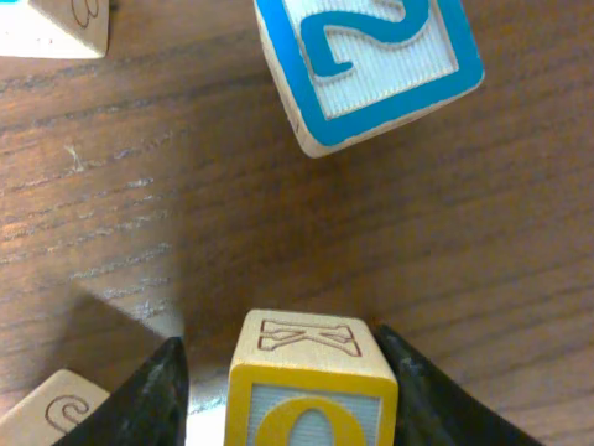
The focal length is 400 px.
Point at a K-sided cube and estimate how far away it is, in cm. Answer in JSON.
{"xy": [312, 379], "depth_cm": 7.2}
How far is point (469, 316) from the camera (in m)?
0.099
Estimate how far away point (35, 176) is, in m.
0.101
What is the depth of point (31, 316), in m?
0.104
